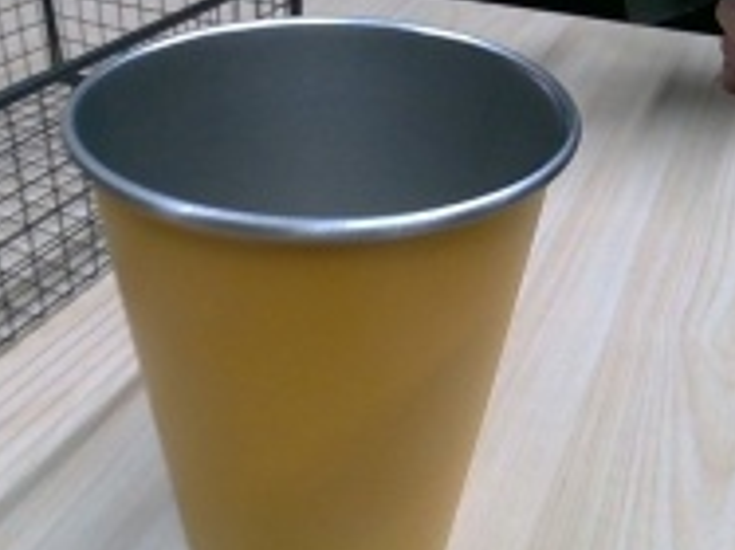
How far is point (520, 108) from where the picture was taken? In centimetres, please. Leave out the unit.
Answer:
15.9
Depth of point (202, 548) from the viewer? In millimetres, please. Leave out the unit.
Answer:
176
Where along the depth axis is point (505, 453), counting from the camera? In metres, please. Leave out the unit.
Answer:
0.232
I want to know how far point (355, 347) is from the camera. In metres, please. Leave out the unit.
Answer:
0.125
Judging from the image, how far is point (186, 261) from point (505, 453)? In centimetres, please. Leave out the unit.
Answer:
13.7
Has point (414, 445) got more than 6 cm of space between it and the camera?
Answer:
Yes
